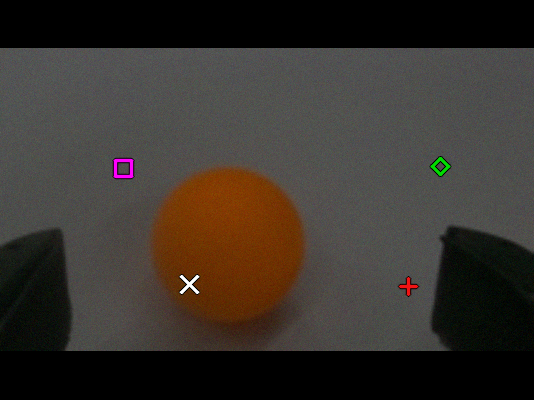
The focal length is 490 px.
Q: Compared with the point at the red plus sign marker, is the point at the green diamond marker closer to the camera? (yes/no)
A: No.
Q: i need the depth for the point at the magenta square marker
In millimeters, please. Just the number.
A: 163
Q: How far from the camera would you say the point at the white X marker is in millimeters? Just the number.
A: 116
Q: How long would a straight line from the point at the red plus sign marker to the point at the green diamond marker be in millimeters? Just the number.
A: 60
